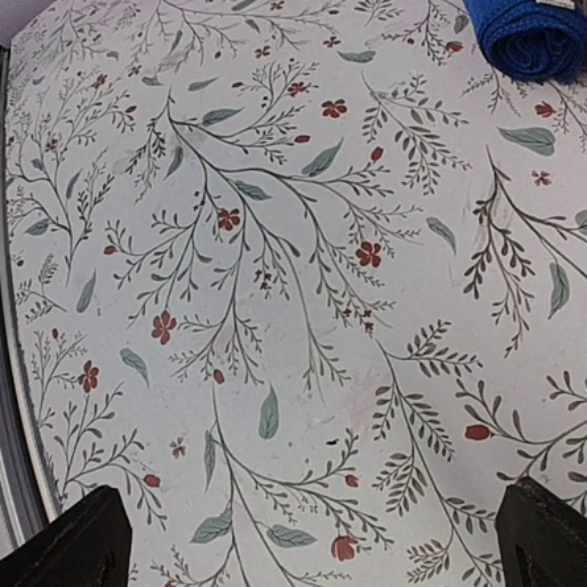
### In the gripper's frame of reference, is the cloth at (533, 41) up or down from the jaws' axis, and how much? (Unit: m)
0.122 metres up

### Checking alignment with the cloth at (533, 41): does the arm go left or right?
right

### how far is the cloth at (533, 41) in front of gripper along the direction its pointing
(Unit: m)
roughly 0.183 metres

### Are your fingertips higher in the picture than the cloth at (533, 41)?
no

